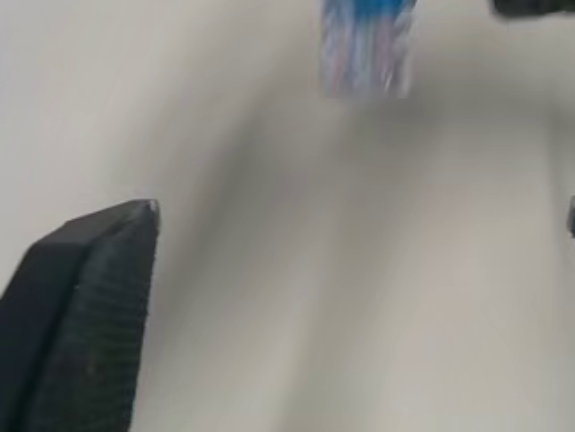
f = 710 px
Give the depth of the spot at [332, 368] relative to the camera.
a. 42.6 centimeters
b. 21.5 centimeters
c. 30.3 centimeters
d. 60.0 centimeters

b. 21.5 centimeters

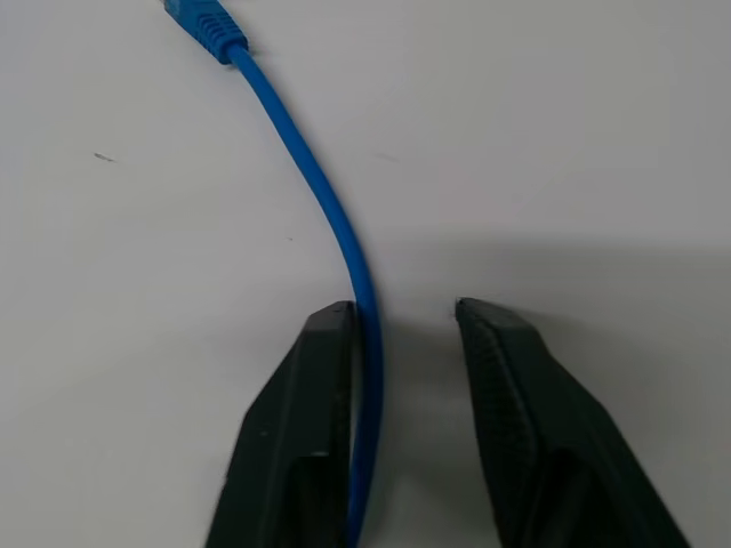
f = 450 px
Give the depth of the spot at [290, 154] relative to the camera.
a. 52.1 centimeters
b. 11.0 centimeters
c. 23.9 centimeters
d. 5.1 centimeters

b. 11.0 centimeters

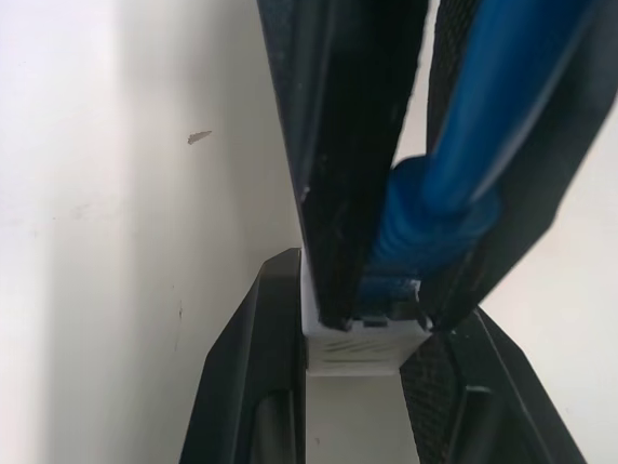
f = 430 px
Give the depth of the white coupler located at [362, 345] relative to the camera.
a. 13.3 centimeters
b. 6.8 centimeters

b. 6.8 centimeters

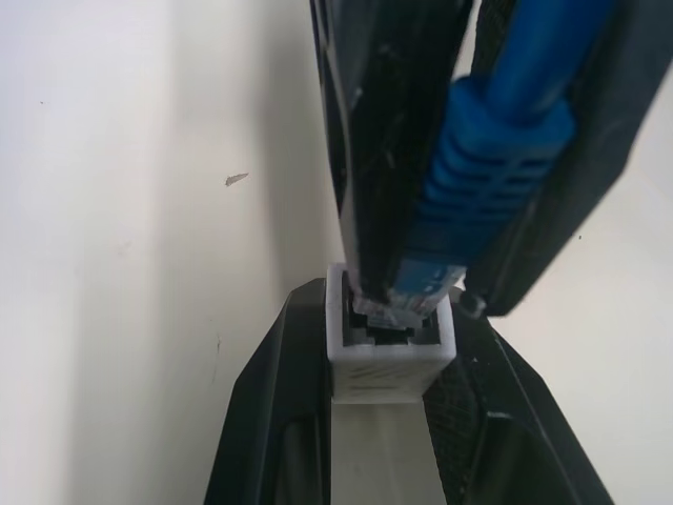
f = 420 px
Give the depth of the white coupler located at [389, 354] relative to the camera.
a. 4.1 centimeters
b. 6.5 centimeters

b. 6.5 centimeters

